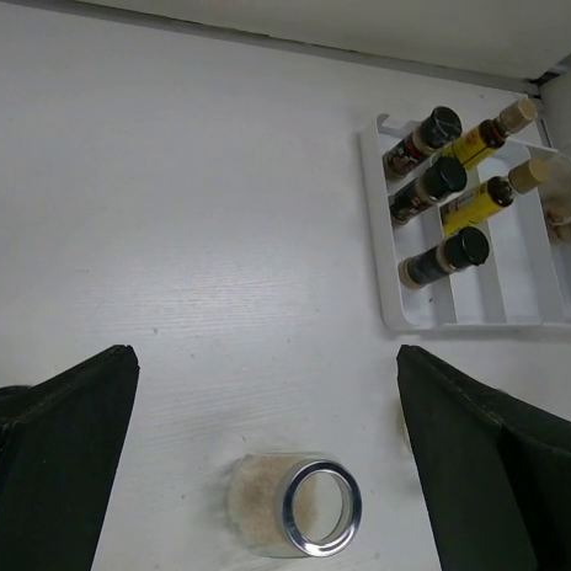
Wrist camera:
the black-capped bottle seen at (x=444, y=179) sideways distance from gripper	Right by 7 inches.
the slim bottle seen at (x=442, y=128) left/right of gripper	Right.
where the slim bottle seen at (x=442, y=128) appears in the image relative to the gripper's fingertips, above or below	Above.
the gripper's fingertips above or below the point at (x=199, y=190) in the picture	Below.
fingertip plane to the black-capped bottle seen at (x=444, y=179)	13 inches.
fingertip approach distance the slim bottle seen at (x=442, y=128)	15 inches.
